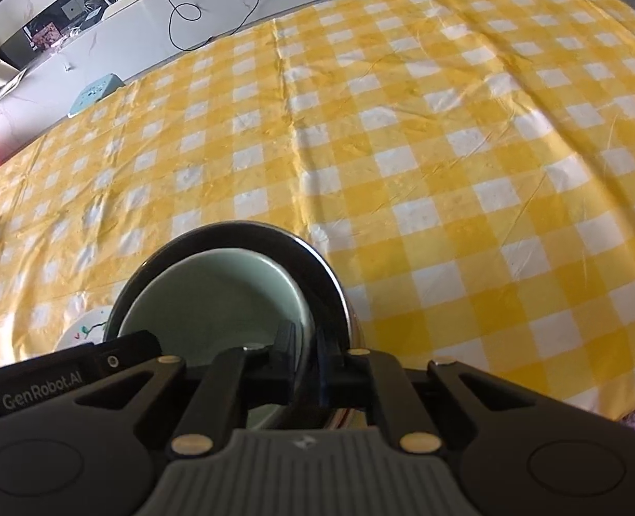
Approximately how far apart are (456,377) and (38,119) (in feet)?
6.375

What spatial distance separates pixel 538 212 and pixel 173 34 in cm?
147.5

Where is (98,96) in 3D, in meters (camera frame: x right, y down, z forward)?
(-0.727, -0.530, 1.064)

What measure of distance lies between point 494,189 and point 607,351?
0.455ft

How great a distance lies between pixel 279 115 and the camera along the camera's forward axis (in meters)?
0.356

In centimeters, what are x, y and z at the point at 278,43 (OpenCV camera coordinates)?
(-4.8, -26.7, 43.1)

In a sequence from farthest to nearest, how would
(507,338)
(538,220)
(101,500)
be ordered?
(538,220) > (507,338) > (101,500)

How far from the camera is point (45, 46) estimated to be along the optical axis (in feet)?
4.205

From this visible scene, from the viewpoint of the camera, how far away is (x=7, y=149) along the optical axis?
1.423 metres

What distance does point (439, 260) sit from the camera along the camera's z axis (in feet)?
0.800

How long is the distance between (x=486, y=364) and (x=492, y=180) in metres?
0.134

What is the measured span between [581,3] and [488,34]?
184 mm

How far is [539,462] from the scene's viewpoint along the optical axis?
0.049m

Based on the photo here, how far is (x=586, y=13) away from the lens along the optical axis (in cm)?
32.6

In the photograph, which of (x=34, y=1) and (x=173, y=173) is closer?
(x=173, y=173)

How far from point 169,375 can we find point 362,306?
176 millimetres

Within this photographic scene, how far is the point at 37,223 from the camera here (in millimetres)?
397

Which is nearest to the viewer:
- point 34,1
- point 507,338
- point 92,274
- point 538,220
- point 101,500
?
point 101,500

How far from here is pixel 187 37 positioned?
1.266 m

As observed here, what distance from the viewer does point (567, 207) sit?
232mm

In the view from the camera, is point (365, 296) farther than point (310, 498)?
Yes

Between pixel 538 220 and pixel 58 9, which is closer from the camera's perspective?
pixel 538 220

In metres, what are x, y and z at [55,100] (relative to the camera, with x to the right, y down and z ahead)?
(-1.152, -0.679, 1.322)
